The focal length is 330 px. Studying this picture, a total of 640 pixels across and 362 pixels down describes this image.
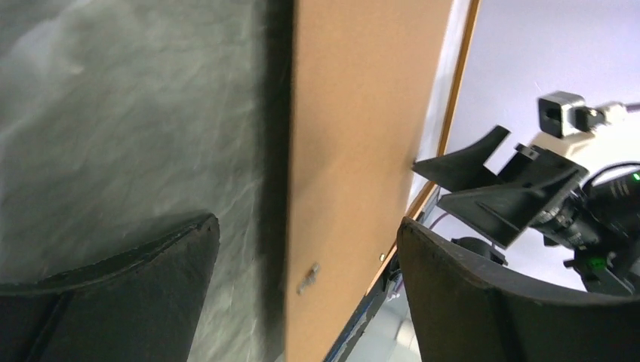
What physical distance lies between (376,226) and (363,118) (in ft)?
0.552

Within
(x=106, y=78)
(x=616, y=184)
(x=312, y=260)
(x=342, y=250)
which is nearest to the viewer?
(x=106, y=78)

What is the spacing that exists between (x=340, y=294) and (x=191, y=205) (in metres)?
0.232

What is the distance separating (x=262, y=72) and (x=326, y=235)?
0.448 ft

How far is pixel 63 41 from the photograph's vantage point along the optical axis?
0.275 feet

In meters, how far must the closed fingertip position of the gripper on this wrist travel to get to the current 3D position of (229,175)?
0.042

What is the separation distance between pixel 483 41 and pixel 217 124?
2.289ft

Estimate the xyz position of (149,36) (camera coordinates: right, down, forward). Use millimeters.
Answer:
(-54, -47, 103)

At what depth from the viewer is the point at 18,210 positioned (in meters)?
0.086

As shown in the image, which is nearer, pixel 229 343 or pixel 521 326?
pixel 521 326

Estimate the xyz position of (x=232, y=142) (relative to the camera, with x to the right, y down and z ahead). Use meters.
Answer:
(-0.039, -0.018, 0.148)

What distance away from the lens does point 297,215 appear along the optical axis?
19.3 cm

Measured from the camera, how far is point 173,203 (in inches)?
5.08

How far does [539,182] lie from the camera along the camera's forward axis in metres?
0.297

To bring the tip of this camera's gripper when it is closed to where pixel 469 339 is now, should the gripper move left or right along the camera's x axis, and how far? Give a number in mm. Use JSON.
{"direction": "right", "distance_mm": 42}

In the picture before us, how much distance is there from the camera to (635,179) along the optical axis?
31.4 cm

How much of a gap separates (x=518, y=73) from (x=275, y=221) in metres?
0.665

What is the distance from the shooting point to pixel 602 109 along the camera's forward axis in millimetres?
319

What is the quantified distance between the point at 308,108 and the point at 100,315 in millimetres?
131

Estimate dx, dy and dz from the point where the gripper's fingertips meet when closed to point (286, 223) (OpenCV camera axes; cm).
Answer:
(-1.5, 0.9, 6.1)

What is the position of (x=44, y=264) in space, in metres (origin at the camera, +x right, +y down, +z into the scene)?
(-0.081, 0.024, 0.095)

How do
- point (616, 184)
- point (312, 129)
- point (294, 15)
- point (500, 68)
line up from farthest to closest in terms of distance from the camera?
1. point (500, 68)
2. point (616, 184)
3. point (312, 129)
4. point (294, 15)

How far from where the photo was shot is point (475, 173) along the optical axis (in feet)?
1.332

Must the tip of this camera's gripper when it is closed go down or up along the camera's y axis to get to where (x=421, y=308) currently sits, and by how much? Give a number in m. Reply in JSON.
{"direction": "down", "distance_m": 0.026}

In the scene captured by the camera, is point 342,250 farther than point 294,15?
Yes

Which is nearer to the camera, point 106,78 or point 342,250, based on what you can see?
point 106,78

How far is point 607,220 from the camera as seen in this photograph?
334mm
